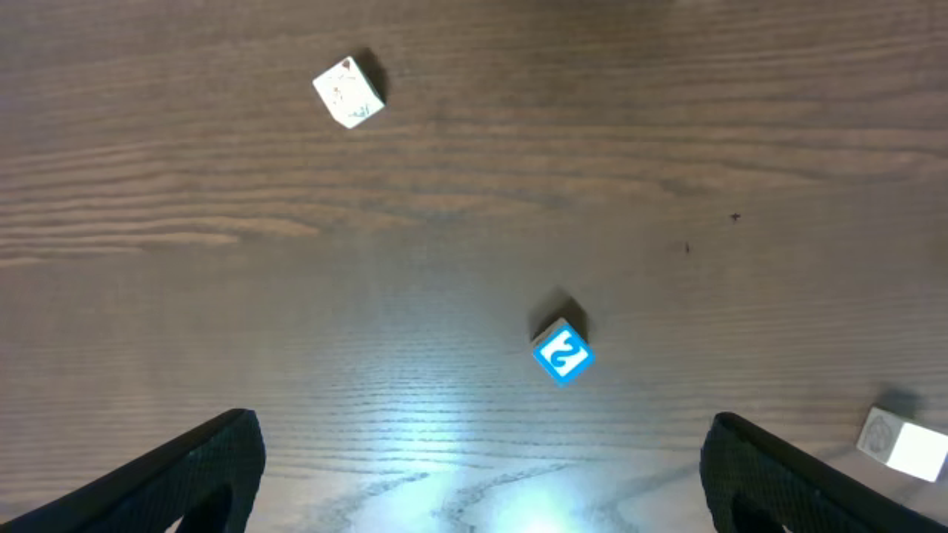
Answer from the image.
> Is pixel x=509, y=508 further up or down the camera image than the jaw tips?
Down
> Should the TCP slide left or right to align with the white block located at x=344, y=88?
Left
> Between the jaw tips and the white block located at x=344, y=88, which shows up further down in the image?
The jaw tips
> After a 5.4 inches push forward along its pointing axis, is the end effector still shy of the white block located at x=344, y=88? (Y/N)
Y
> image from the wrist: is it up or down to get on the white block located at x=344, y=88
Up
